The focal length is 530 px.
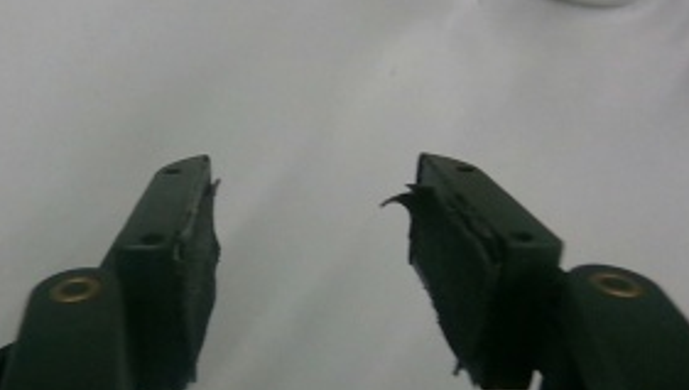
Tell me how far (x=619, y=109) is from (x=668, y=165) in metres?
0.027

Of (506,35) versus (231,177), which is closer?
(231,177)

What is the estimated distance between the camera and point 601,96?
8.55 inches

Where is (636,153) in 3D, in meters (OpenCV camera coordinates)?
(0.107, -0.015, 0.212)

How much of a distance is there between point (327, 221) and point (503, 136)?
0.074 m

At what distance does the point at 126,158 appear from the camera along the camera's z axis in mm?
170

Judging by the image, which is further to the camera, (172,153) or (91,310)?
(172,153)

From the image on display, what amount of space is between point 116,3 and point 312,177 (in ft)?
0.317

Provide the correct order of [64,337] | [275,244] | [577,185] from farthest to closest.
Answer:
[577,185] → [275,244] → [64,337]

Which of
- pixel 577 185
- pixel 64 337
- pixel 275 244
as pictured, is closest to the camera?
pixel 64 337

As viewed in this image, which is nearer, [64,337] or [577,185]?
[64,337]

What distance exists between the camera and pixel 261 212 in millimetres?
174

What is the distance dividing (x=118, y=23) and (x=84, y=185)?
62mm

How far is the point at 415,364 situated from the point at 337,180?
0.212 feet

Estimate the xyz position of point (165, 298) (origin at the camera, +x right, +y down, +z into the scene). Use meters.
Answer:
(-0.026, 0.015, 0.074)

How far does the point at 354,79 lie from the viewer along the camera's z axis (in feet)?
0.646

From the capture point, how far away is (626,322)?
7.0 centimetres

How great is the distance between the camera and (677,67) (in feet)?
0.752

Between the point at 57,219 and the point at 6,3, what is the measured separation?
0.085 meters

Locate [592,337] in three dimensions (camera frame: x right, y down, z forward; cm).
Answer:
(3.0, 1.7, 6.8)

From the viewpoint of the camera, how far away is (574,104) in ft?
0.701

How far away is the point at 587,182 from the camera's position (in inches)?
8.02

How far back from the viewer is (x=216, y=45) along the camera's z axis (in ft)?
0.623
